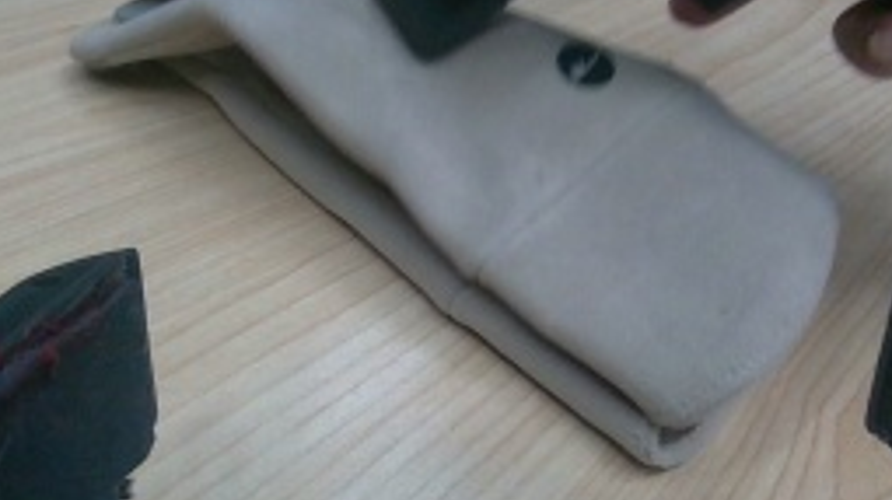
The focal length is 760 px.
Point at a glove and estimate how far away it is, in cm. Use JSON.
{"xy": [575, 208], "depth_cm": 17.5}
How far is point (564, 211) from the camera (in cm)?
17.5
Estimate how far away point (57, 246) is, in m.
0.190
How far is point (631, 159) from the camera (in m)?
0.178
